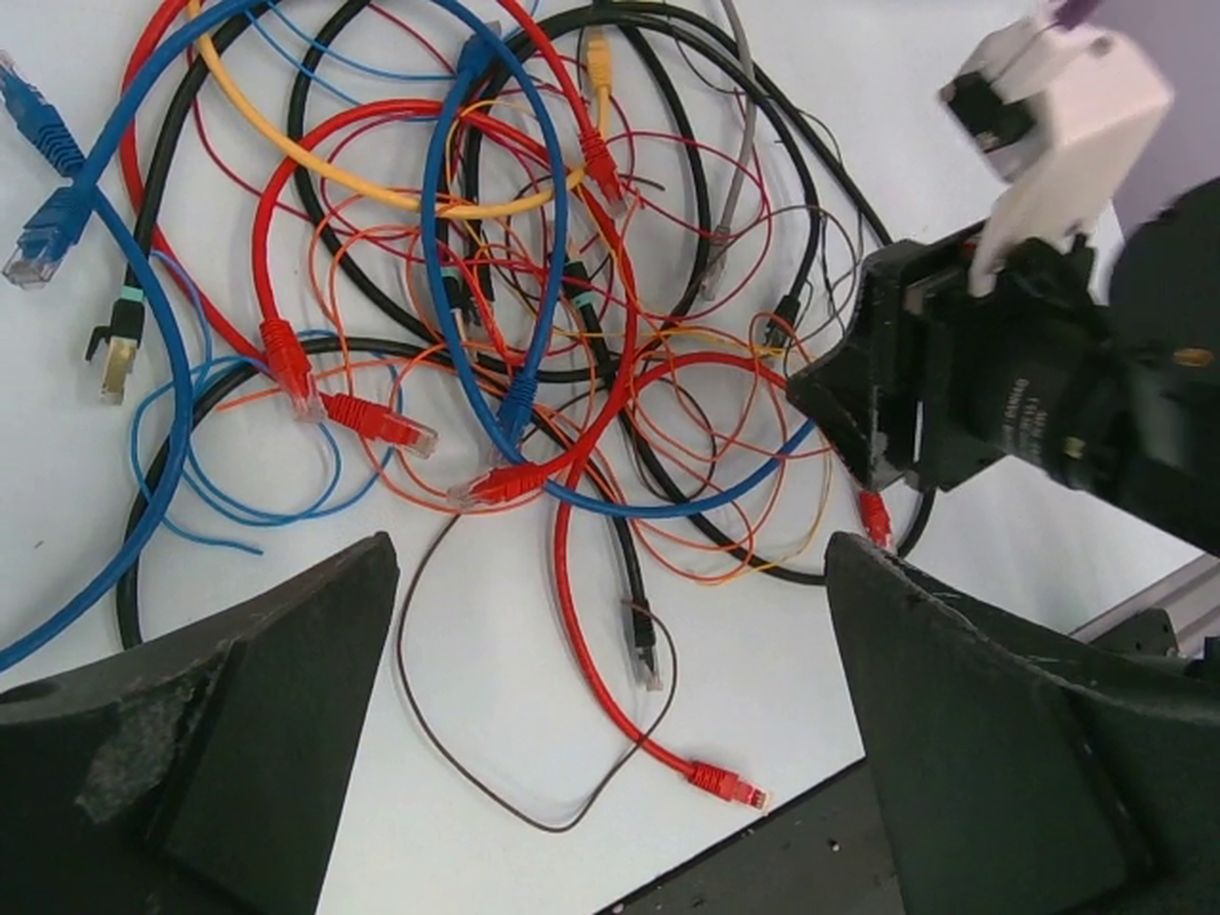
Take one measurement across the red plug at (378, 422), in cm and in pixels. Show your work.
True size ≈ 4.6 cm
Edges: (325, 405), (436, 442)
Size in the image = √((436 − 325)² + (442 − 405)²) = 117 px
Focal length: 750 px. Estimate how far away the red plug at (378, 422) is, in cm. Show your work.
Depth = focal length × true size ÷ size in the image = 750 × 4.6 ÷ 117 = 29.5 cm
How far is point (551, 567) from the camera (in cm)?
34.8
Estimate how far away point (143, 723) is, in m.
0.071
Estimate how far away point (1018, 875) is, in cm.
7.9
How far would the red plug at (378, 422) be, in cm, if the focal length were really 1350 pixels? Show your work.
Depth = focal length × true size ÷ size in the image = 1350 × 4.6 ÷ 117 = 53.1 cm
